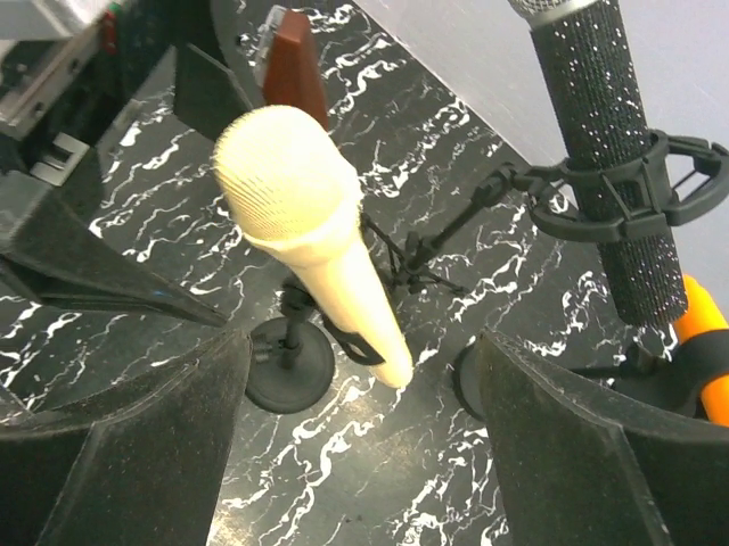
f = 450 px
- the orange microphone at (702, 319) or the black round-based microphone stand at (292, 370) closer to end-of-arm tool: The orange microphone.
